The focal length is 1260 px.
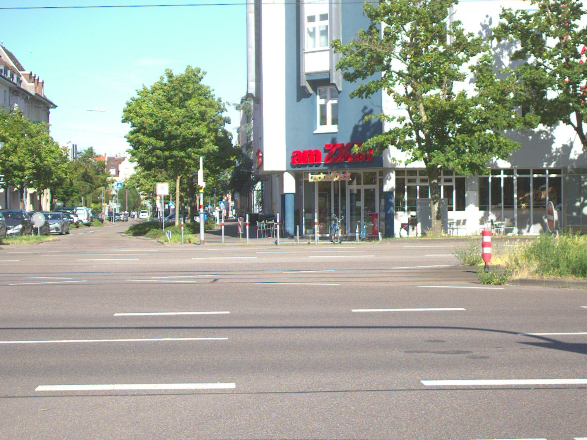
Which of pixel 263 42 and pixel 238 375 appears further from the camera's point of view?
pixel 263 42

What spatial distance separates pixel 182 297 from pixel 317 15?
122 ft

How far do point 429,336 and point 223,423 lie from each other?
5.21 metres

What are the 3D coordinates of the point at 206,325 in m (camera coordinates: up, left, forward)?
(-1.23, 1.02, 14.65)

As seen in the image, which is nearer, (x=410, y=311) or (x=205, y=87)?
(x=410, y=311)

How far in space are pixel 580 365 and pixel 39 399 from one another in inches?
186

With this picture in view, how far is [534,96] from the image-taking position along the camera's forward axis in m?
50.6

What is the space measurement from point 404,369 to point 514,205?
45.6m

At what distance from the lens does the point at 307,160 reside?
5566cm

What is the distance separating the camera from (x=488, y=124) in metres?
44.7

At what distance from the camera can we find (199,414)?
8814mm

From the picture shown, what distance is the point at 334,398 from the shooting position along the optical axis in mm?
9322

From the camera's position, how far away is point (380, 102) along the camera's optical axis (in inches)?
2087

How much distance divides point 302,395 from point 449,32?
37.1 m

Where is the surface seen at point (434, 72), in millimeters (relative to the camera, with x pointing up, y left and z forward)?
(5208, -4987, 44579)

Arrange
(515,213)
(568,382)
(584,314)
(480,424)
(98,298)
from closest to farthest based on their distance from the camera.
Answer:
1. (480,424)
2. (568,382)
3. (584,314)
4. (98,298)
5. (515,213)

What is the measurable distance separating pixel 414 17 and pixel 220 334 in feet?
104

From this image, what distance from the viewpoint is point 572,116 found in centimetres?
4941

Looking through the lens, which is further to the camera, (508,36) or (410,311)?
(508,36)

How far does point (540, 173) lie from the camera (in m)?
55.5

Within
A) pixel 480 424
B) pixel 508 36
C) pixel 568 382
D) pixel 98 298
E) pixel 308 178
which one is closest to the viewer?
pixel 480 424

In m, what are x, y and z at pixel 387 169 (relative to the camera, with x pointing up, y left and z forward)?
(2.25, -4.21, 55.86)

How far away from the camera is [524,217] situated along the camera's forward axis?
180 feet
